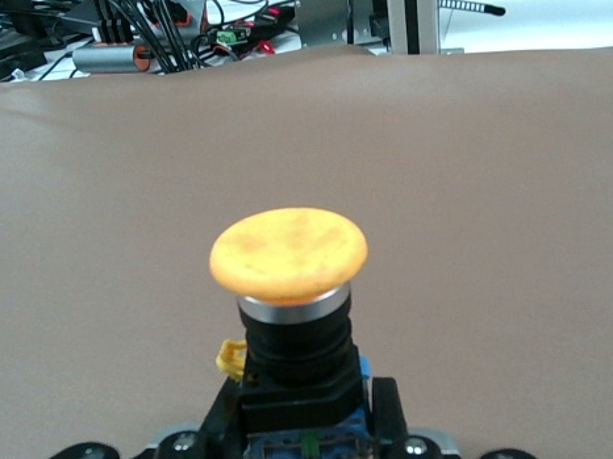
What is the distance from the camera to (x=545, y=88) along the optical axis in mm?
369

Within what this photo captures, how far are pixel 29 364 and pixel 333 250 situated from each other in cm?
19.1

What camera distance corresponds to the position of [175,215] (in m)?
0.32

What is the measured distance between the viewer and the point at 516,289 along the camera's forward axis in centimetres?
22.0

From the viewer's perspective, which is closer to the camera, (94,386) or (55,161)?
(94,386)

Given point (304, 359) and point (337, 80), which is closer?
point (304, 359)

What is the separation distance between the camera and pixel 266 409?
13.1 cm

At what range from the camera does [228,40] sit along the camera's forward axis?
60.2 cm

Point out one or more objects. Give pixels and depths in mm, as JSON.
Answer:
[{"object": "button", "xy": [288, 257], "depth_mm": 121}]

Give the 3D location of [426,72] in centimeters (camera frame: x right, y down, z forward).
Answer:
(10.2, -13.3, 42.6)

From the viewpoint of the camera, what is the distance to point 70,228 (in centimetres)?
33.7

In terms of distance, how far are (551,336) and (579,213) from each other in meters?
0.09

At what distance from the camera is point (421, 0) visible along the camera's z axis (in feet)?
1.32

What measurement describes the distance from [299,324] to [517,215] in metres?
0.18

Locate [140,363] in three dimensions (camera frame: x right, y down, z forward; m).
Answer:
(-0.073, 0.059, 0.230)

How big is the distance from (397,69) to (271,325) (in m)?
0.37

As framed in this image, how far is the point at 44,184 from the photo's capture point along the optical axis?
0.40 m
